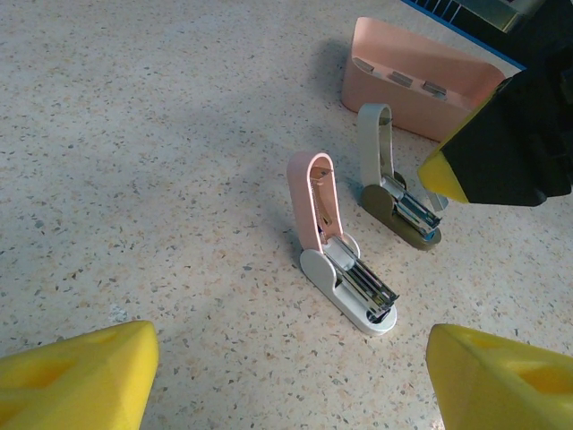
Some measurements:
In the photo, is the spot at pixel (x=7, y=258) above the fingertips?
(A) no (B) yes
(B)
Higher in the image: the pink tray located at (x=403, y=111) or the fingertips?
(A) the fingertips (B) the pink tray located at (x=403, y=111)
(B)
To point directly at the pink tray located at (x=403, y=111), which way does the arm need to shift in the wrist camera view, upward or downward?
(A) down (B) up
(B)
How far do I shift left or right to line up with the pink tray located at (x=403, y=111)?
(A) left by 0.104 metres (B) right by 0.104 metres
(B)
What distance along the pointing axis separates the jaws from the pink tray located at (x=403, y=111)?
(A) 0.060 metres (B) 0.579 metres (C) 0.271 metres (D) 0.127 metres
(C)
